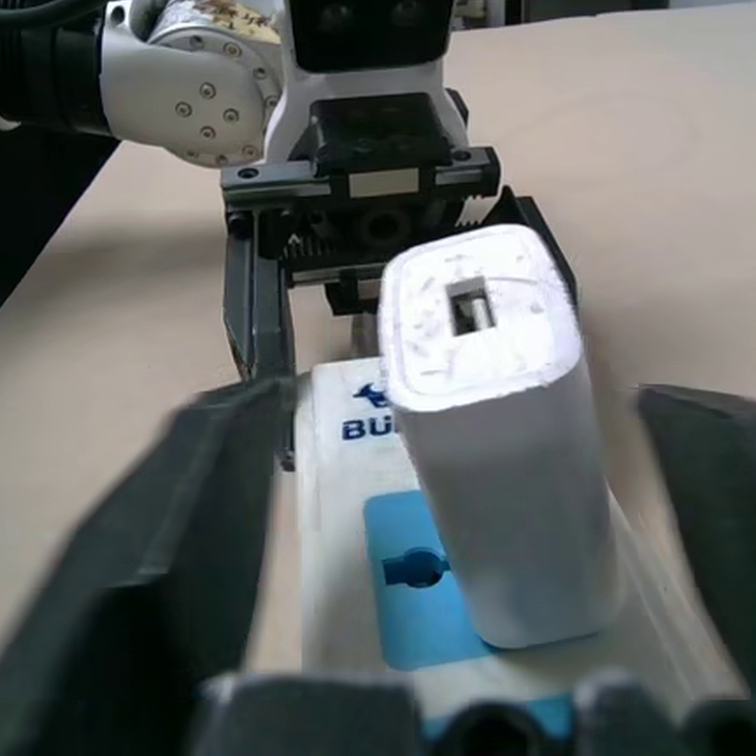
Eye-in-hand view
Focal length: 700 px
To fit around the charger at column 502, row 442, the fingers should spread 0.022 metres.
A ruler laid along the charger at column 502, row 442 would read about 0.057 metres.
